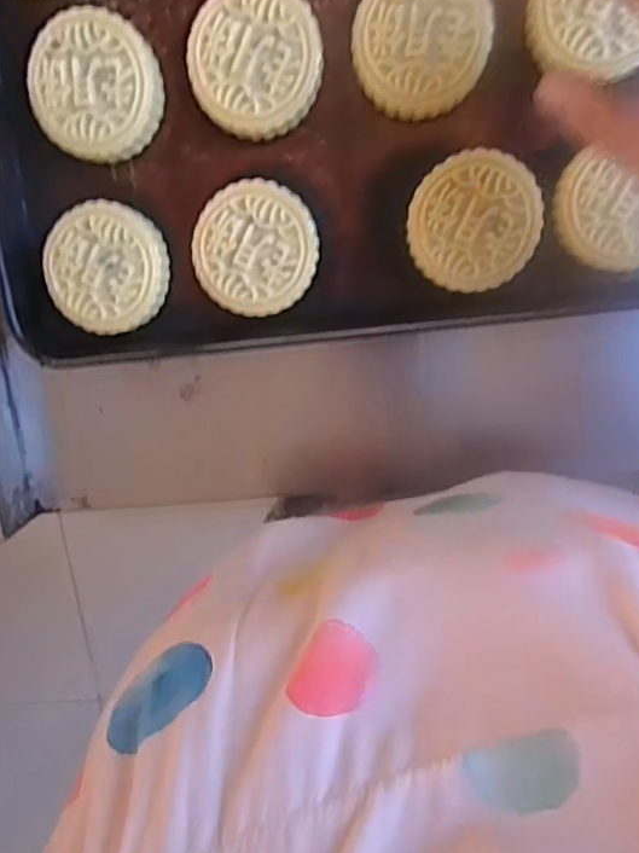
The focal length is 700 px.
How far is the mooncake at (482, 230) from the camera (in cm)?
38.7
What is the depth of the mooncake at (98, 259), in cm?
40.8
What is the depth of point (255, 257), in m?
0.389
